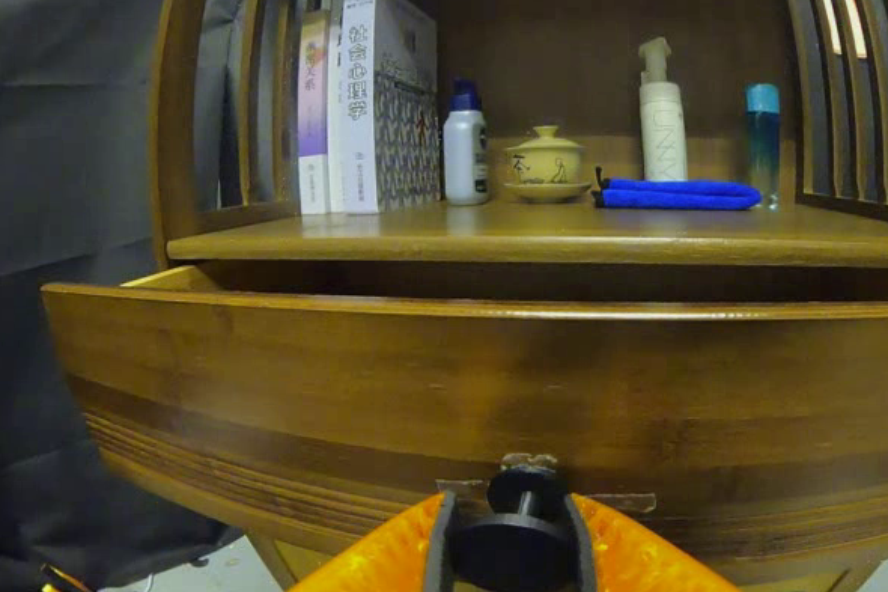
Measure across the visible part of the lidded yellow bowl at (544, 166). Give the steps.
Real span ≈ 7.1 cm
Edge pixels: (507, 163), (583, 163)
Span in the image = 583 - 507 = 76 px
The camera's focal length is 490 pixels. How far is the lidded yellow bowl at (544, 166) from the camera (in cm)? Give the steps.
Depth = focal length × real span / span in the image = 490 × 7.1 / 76 = 45.8 cm
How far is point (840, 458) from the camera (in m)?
0.14
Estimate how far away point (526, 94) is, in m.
0.55
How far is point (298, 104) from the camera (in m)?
0.42
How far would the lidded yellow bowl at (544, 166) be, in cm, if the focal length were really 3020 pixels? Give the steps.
Depth = focal length × real span / span in the image = 3020 × 7.1 / 76 = 282.1 cm
